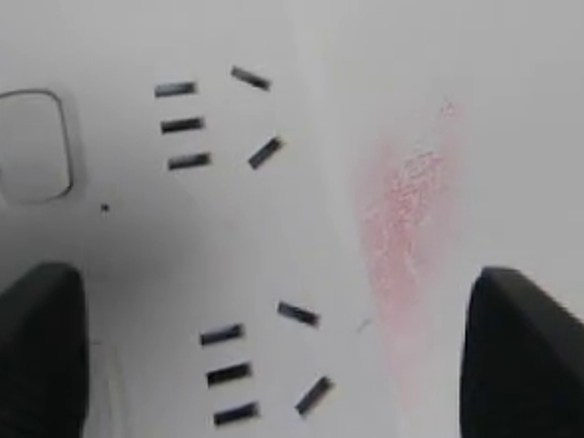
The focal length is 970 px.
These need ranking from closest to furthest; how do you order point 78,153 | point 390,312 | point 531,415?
point 531,415, point 78,153, point 390,312

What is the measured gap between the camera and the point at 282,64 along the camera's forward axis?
6.77 inches

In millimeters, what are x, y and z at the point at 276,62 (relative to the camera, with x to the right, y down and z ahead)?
(-3, -28, 171)

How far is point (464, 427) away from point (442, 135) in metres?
0.12

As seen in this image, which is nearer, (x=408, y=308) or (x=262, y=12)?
(x=262, y=12)

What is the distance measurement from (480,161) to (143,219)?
103 mm

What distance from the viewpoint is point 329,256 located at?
0.17 m

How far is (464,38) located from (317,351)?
0.10m

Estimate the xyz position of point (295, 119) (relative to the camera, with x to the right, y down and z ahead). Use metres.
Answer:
(0.001, -0.018, 0.172)

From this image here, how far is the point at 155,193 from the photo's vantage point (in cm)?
15.9

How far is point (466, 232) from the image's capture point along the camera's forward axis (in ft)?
0.75

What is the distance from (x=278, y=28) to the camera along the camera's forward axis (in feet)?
0.57

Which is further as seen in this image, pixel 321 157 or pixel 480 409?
pixel 321 157

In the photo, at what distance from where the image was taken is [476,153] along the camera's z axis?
0.23m

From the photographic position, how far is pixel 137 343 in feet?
0.51

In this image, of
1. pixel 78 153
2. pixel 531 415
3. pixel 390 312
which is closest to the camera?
pixel 531 415

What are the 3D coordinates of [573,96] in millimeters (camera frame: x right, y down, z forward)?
(71, -31, 248)

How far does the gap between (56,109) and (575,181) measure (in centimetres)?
14.2

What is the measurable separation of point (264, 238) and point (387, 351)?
0.201ft

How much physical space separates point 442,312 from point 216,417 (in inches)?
3.12

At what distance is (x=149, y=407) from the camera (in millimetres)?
155

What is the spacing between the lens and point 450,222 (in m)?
0.23
